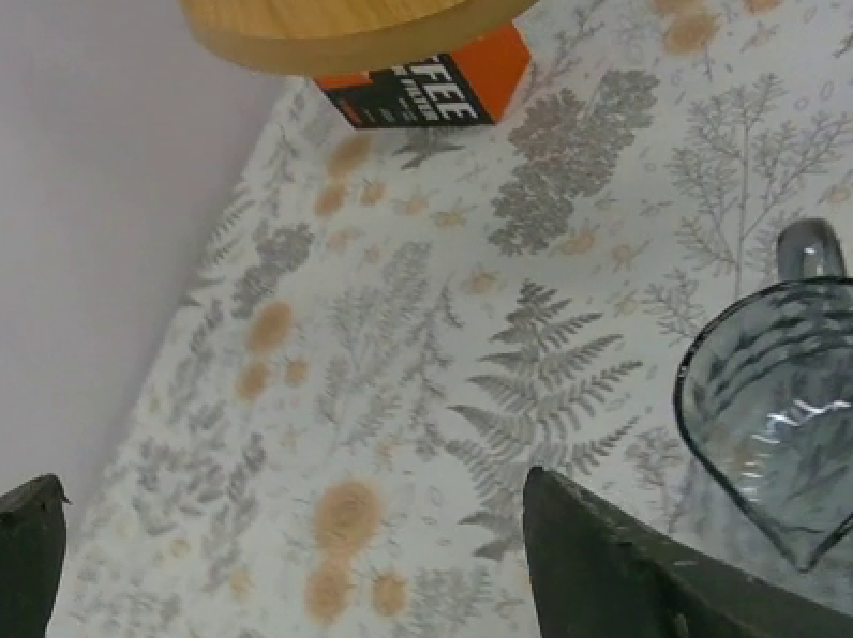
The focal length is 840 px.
- For my lab report, what is the width of the small handle, in cm?
- approximately 2.1 cm
- Tell me which of the small handle and the orange carton is more distant from the lens.
- the orange carton
